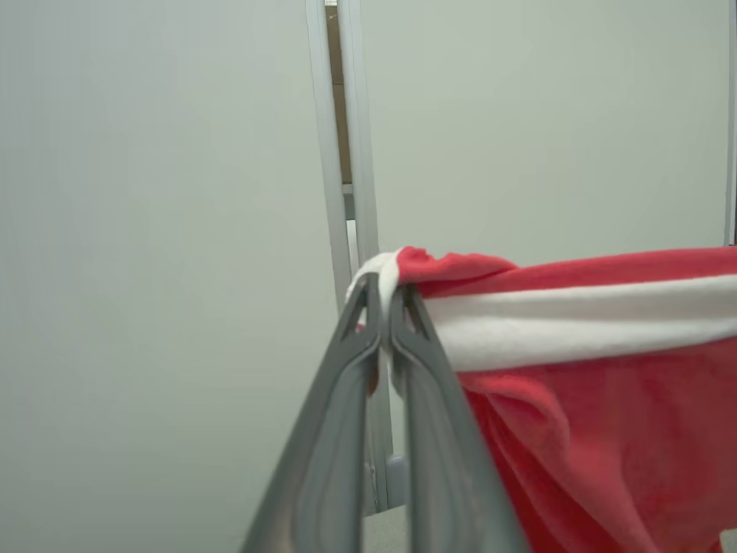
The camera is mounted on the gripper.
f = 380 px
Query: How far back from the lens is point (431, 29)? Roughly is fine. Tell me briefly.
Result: Around 24 inches.
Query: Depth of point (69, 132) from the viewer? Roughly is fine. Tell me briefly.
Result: Looks like 20 inches.
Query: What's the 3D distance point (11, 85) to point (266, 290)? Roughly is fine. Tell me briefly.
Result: About 18 inches.
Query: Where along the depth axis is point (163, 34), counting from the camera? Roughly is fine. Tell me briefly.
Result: Estimated at 21 inches.
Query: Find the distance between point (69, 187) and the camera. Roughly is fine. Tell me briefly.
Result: 20 inches, roughly.
